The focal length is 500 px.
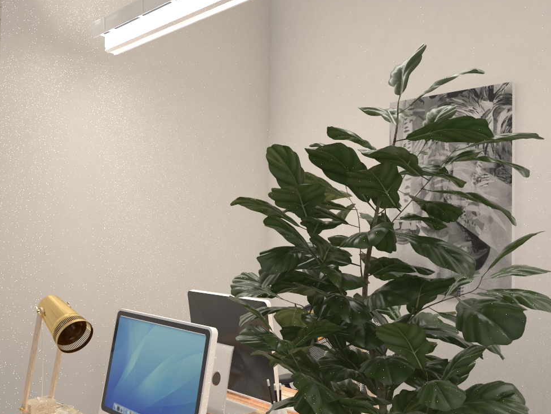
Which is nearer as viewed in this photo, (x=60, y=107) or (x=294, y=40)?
(x=60, y=107)

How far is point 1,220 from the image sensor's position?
8.04ft

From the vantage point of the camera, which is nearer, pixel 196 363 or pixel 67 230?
pixel 196 363

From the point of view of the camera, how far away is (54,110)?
2.66 meters

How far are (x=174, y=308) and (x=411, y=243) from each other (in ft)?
8.90

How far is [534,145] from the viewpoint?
2671 millimetres

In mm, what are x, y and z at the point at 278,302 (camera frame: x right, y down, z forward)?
(19, 725, 3798)

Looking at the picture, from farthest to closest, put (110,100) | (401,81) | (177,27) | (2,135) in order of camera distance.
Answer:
(110,100) > (2,135) > (177,27) > (401,81)

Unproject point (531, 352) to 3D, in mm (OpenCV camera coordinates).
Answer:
(1349, 765, 2627)

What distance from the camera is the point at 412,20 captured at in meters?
3.18

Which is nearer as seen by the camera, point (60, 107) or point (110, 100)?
point (60, 107)

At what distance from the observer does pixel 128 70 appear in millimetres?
3008

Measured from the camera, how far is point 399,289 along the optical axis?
0.70 meters

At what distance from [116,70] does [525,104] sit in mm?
2304

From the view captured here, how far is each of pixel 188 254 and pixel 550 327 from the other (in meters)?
2.15

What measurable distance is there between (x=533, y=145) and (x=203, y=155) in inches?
79.3

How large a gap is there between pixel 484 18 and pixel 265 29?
168 centimetres

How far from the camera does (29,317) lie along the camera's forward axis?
2533 mm

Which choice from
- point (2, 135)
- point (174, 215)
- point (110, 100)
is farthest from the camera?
point (174, 215)

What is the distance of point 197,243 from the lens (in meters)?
3.38

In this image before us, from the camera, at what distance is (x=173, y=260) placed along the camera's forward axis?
3.22 metres

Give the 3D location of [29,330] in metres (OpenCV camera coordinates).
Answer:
(-1.26, 0.63, 2.53)

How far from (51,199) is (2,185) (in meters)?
0.25
